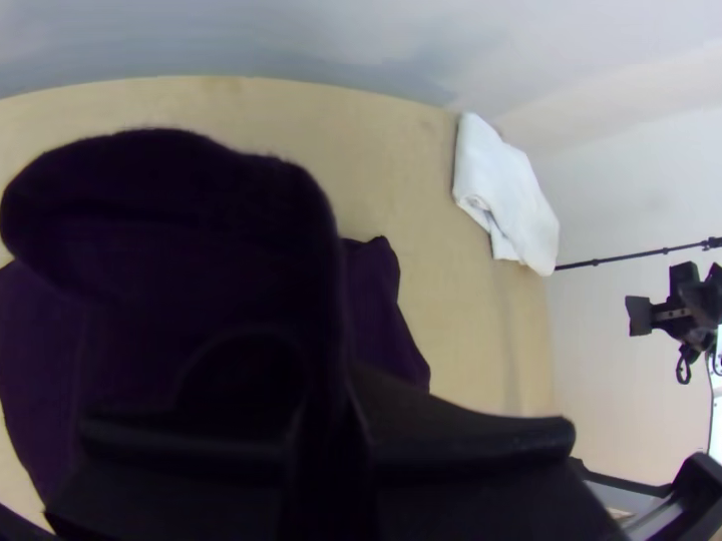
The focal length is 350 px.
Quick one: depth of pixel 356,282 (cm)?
34.1 cm
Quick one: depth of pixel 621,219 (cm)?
142.7 cm
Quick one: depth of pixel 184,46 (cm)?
33.5 cm
